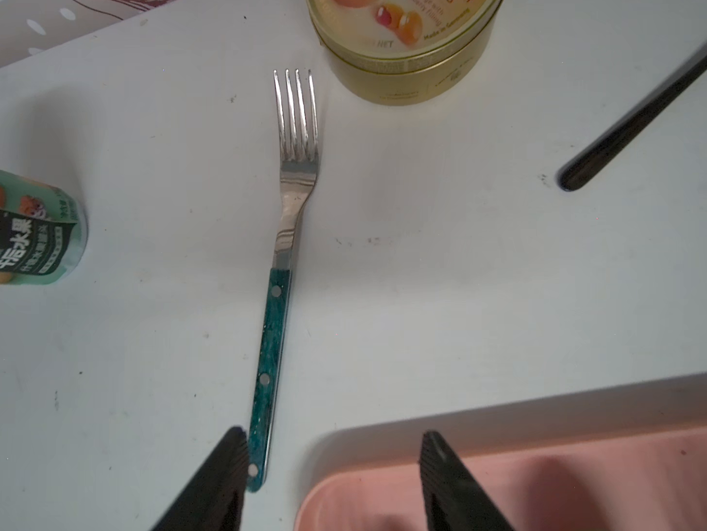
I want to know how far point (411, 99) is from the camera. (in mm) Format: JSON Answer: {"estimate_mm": 180}
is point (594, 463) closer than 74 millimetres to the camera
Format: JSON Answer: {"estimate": false}
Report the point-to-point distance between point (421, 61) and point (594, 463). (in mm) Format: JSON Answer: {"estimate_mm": 190}
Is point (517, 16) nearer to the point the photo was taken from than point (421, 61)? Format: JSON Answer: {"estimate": false}
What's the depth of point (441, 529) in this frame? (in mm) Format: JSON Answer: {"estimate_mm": 81}
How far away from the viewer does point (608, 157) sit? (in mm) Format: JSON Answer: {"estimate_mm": 166}
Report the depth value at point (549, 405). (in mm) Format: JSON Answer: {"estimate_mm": 163}
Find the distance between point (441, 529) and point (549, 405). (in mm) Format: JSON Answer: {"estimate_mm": 110}
